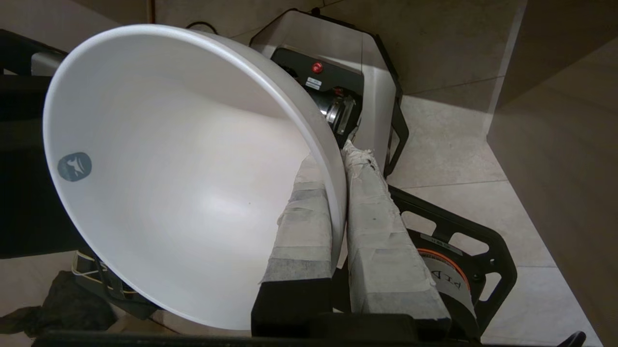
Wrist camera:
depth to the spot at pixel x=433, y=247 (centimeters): 31.0
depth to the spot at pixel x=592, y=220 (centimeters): 36.0
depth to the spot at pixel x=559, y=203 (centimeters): 43.9
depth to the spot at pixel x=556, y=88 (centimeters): 52.6
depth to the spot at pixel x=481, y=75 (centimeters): 92.2
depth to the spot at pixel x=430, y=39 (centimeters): 93.4
